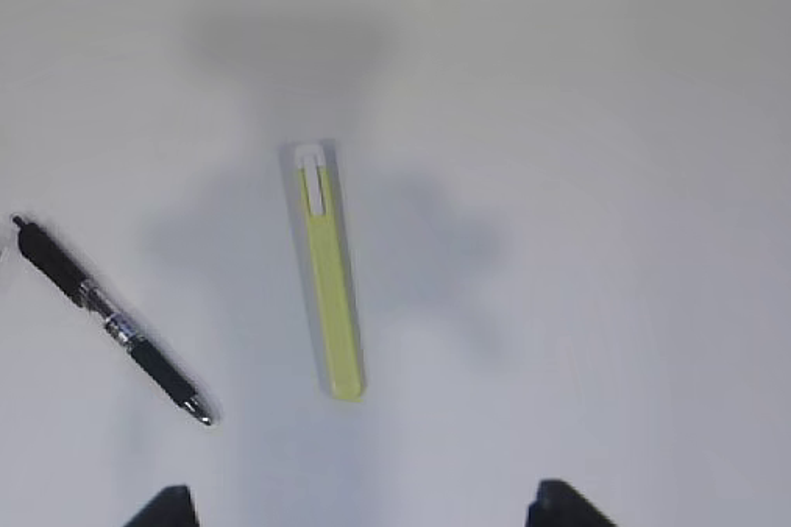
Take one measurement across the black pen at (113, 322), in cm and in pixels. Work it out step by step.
Physical size ≈ 14.1 cm
Opposite edges: (19, 228), (213, 422)
Apparent size = √((213 - 19)² + (422 - 228)²) = 274 px
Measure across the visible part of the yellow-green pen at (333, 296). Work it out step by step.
Physical size ≈ 12.8 cm
Opposite edges: (311, 143), (348, 399)
Apparent size = √((348 - 311)² + (399 - 143)²) = 259 px
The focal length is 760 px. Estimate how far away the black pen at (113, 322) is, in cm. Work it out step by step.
Depth = focal length × physical size / apparent size = 760 × 14.1 / 274 = 39.1 cm
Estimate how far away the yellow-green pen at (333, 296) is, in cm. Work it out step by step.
Depth = focal length × physical size / apparent size = 760 × 12.8 / 259 = 37.6 cm
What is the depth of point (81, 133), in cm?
40.2
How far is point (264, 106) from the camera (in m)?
0.393
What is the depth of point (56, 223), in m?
0.401
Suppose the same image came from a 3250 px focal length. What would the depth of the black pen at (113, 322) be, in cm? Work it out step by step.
Depth = focal length × physical size / apparent size = 3250 × 14.1 / 274 = 167.2 cm
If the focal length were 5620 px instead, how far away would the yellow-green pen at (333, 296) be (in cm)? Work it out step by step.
Depth = focal length × physical size / apparent size = 5620 × 12.8 / 259 = 277.7 cm
